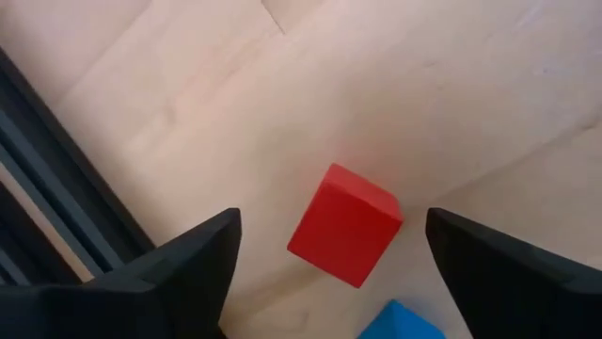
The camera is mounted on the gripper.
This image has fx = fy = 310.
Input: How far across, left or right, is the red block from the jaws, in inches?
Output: 0.2 in to the right
